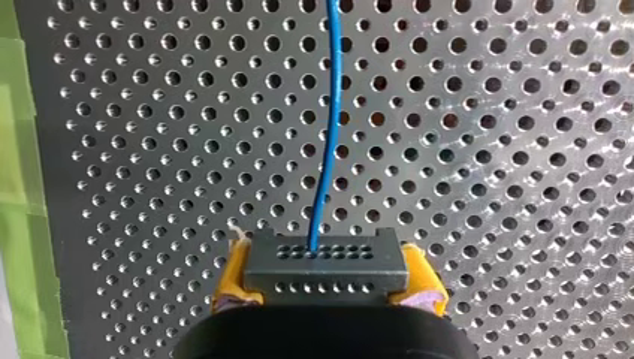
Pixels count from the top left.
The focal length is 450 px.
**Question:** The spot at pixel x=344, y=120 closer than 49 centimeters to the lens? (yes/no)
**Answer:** yes

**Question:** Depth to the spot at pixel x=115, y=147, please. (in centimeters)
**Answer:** approx. 28.5 centimeters

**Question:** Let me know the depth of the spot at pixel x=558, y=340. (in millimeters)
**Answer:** approx. 295 millimeters

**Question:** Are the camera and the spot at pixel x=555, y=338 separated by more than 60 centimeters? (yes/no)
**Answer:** no

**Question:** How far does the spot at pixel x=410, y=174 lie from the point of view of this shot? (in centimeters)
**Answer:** approx. 26.7 centimeters

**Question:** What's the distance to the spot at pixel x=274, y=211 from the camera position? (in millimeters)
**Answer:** approx. 289 millimeters

